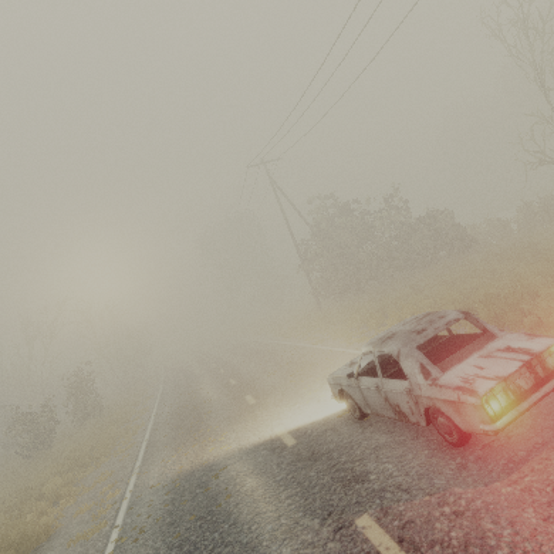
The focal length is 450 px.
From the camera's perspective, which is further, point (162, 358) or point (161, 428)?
point (162, 358)

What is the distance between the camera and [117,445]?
62.6ft

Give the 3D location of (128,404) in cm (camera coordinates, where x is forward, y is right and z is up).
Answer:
(2966, -925, -772)

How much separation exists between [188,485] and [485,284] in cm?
1080

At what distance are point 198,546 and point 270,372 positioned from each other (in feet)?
34.9

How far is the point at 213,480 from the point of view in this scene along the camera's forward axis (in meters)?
9.32

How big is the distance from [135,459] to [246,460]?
7058 millimetres

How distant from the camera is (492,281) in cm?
1500

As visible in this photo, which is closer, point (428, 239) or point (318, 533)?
point (318, 533)

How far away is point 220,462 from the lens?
1017 centimetres

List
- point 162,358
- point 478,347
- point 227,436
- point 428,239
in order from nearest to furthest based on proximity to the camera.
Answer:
point 478,347 < point 227,436 < point 428,239 < point 162,358

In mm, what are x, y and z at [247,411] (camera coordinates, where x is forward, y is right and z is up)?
(13389, -816, -3673)

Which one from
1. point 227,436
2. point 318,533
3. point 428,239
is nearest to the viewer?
point 318,533

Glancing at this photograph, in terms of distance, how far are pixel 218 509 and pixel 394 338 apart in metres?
4.02

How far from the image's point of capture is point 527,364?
220 inches

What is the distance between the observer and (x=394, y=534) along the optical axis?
5159 mm

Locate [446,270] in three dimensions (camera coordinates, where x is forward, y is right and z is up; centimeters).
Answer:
(2405, 891, 44)

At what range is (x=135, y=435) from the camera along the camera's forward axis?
19537 millimetres

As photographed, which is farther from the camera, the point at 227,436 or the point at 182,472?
the point at 227,436

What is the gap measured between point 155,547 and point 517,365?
6.12 metres
